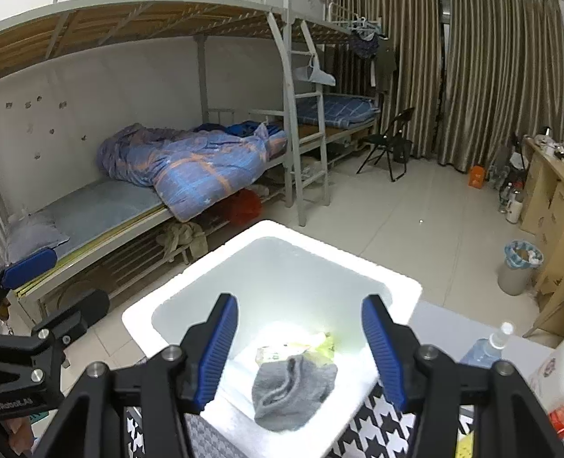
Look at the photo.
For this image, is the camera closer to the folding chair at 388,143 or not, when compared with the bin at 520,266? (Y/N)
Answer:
N
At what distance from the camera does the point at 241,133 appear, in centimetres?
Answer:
Approximately 186.0 cm.
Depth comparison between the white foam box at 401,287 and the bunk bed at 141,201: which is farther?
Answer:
The bunk bed is deeper.
